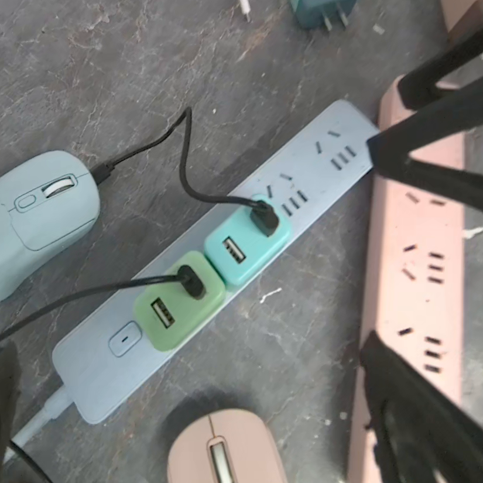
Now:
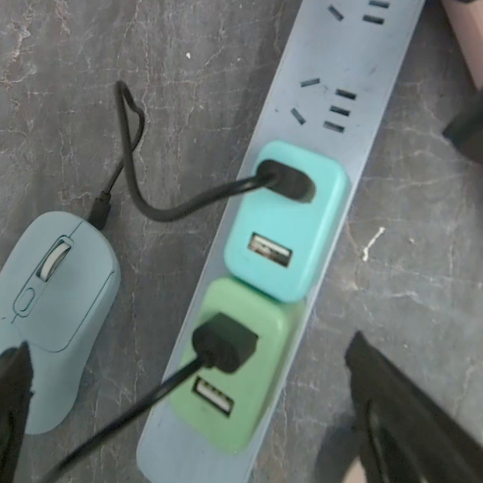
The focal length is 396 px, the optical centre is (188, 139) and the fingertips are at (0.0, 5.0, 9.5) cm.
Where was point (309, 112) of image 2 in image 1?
[277, 193]
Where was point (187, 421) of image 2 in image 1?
[136, 318]
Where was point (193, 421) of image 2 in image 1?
[141, 319]
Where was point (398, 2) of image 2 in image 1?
[353, 163]
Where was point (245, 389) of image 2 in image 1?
[185, 317]
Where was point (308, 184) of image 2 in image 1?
[275, 225]
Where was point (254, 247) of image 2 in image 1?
[226, 244]
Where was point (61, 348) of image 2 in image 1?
[35, 249]
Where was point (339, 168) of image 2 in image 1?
[289, 229]
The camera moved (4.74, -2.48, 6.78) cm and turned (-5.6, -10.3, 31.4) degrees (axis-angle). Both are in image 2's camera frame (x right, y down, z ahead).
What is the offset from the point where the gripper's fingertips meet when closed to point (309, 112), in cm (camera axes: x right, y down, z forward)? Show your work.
Same point in image 1: (277, 193)
Lens distortion: small
Corrected for the turn = (277, 193) rotated by (5.6, 10.3, -31.4) degrees = (358, 81)
Disparity in x = 358 - 309 = 49 px
Pixels from centre = 358 - 188 = 170 px
Depth = (focal length * move right - pixels from centre * move ahead) / disparity = (396 * 4.74 - 170 * 6.78) / 49 = (1877.04 - 1152.6) / 49 = 724.44 / 49 = 14.8 cm
Right of the camera = (x - centre x) * depth / focal length = (309 - 188) * 14.8 / 396 = 4.5 cm
Down from the camera = (y - centre y) * depth / focal length = (112 - 139) * 14.8 / 396 = -1.0 cm
Offset = (right, down, depth) - fingertips = (4.5, -1.0, 14.8) - (0.0, 5.0, 9.5) = (4.5, -6.0, 5.3) cm
If I closed now, would that point be between the fingertips? no
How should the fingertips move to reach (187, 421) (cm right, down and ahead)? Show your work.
Same point in image 1: (136, 318)
Lens distortion: small
Corrected for the turn = (136, 318) rotated by (5.6, 10.3, -31.4) degrees = (293, 259)
Disparity in y = 259 - 421 = -162 px
Pixels from centre = 259 - 139 = 120 px
Depth = (focal length * move down - pixels from centre * move ahead) / disparity = (396 * (-2.48) - 120 * 6.78) / (-162) = (-982.08 - 813.6) / (-162) = -1795.68 / (-162) = 11.1 cm
Right of the camera: about 0.0 cm
Down from the camera: about 7.4 cm
Offset = (right, down, depth) - fingertips = (0.0, 7.4, 11.1) - (0.0, 5.0, 9.5) = (0.0, 2.4, 1.6) cm
If I closed now, would that point be between the fingertips? no
